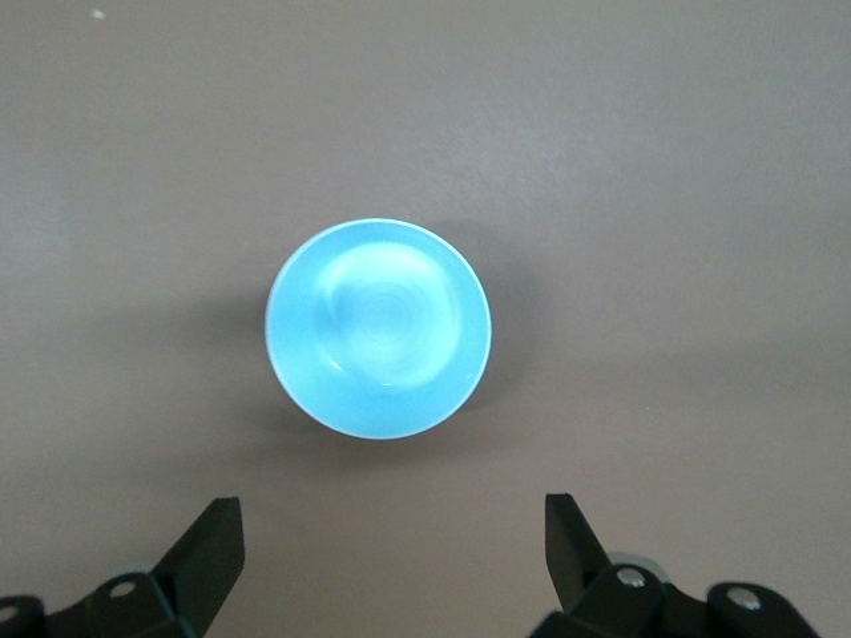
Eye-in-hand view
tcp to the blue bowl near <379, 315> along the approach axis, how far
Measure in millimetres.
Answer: 165 mm
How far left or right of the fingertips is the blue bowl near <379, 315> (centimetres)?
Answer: Left 1.8 cm
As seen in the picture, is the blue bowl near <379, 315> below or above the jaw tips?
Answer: Above
